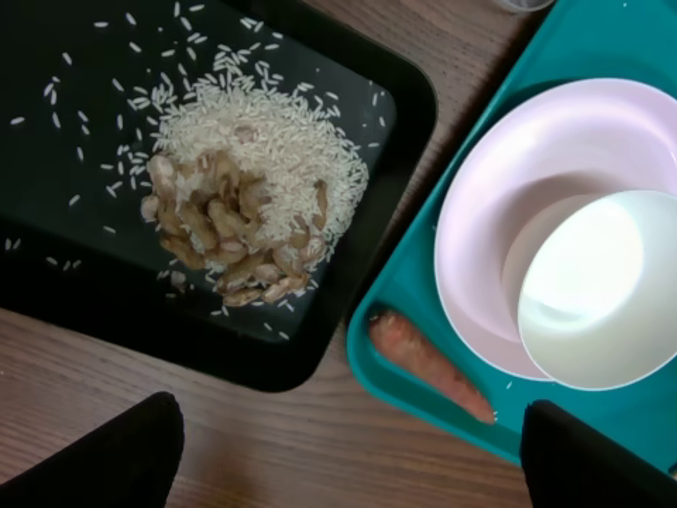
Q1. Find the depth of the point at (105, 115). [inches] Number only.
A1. 9.3

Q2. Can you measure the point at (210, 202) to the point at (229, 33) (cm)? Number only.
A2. 8.6

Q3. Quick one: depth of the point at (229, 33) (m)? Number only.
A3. 0.232

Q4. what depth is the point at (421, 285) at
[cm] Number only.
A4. 28.5

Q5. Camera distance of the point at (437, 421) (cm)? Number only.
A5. 30.4

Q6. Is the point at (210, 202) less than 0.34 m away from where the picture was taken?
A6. yes

